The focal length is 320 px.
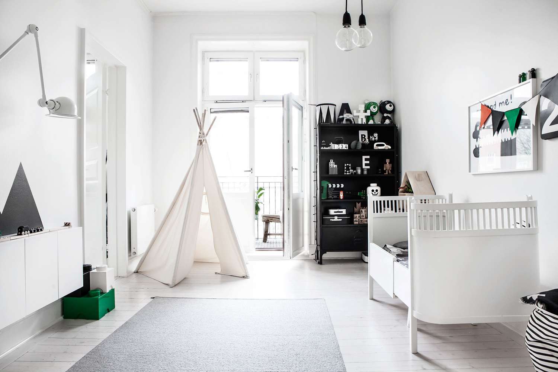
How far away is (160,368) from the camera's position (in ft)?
5.26

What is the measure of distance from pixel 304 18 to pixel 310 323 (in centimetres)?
361

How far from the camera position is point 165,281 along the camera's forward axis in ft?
9.97

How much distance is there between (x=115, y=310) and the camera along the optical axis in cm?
240

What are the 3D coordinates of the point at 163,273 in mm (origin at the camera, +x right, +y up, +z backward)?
(-1141, -869, -3133)

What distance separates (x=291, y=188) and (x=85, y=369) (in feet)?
8.55

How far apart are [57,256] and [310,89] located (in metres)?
3.23

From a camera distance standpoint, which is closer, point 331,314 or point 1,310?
point 1,310

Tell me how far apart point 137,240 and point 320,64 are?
3051mm

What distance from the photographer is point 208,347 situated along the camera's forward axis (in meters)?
1.83

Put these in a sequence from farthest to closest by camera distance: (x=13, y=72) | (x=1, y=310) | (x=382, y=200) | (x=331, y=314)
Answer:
(x=382, y=200)
(x=331, y=314)
(x=13, y=72)
(x=1, y=310)

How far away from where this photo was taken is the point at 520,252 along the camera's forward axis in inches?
65.0

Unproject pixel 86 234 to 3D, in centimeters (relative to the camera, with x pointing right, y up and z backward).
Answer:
(-172, -43, -283)

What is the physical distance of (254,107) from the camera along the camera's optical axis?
14.1ft

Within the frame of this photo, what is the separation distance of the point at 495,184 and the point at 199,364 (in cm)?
215

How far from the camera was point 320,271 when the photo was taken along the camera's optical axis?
3486 millimetres

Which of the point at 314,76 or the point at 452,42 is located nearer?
the point at 452,42

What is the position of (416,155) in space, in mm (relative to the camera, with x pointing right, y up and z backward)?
(1473, 325, -3398)

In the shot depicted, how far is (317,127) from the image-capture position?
3836mm

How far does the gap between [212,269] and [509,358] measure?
107 inches

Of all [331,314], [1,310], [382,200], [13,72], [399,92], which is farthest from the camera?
[399,92]

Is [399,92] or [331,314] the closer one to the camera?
[331,314]

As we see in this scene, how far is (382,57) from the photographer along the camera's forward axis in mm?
4082
